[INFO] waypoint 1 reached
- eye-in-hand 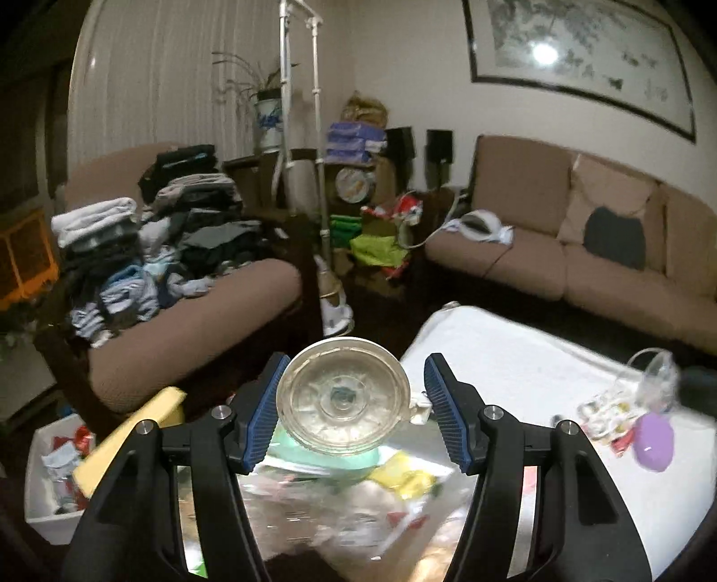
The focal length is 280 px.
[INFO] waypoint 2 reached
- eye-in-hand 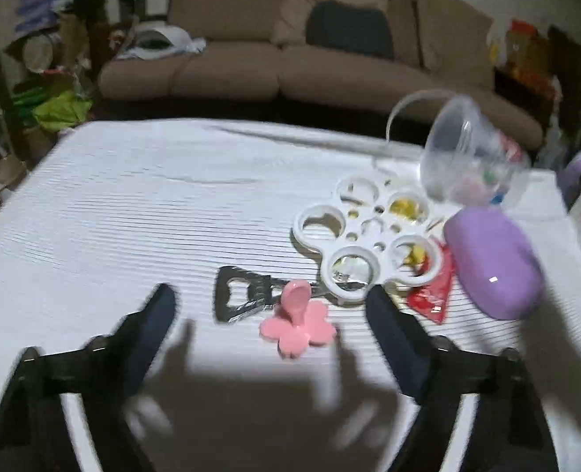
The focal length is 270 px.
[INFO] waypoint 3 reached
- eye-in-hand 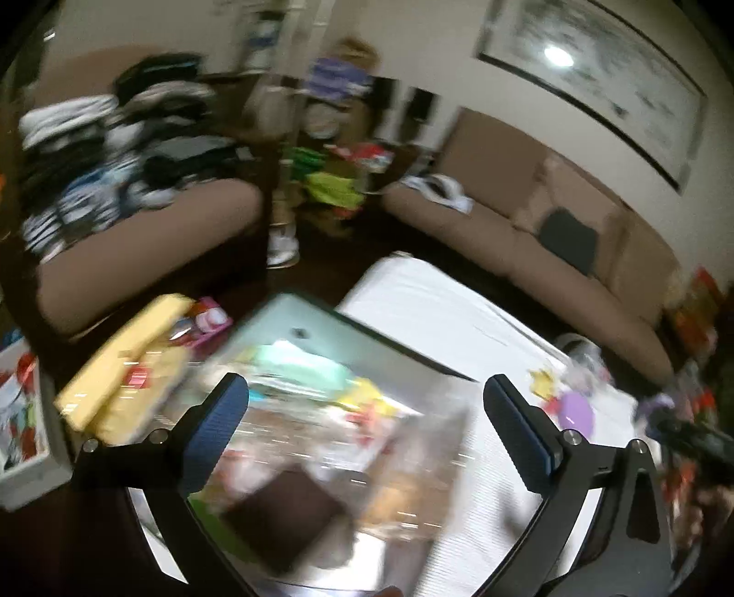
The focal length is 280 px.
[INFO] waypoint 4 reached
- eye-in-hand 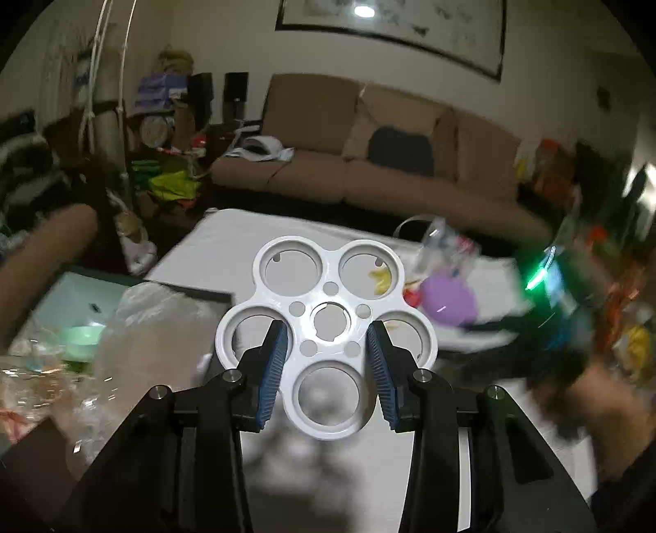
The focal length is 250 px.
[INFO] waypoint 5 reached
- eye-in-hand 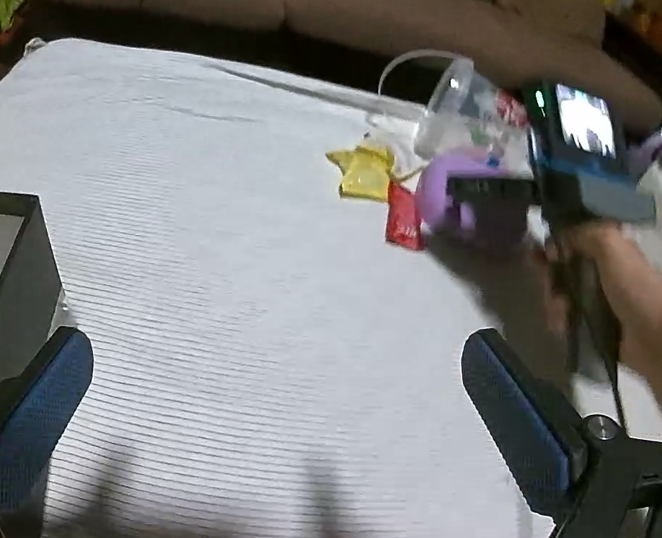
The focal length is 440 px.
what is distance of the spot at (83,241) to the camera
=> 0.296 metres.
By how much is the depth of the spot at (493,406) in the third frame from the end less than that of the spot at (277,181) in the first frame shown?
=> 0.922 metres.
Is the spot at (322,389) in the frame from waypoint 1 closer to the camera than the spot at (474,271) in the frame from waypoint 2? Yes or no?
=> Yes.
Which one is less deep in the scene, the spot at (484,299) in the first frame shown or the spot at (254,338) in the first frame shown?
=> The spot at (254,338) in the first frame shown.
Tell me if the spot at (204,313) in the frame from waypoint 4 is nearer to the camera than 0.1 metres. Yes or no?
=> No.
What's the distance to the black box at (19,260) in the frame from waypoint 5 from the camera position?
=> 0.155 metres.
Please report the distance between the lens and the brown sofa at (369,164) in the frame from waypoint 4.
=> 1.267 metres.
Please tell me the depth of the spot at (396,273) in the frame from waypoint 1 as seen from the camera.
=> 1.368 metres.
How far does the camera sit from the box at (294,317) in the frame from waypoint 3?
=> 0.396 metres.
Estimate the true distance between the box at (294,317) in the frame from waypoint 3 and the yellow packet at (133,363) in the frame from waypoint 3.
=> 0.248 metres.
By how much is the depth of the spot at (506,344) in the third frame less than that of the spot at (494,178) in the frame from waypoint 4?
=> 0.734 metres.
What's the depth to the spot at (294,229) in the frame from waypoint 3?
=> 1.456 metres.
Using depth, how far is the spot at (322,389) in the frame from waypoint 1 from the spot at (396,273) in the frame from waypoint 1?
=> 1.279 metres.
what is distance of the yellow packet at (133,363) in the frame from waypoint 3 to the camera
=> 0.162 metres.
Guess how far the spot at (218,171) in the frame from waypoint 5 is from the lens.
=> 0.382 metres.
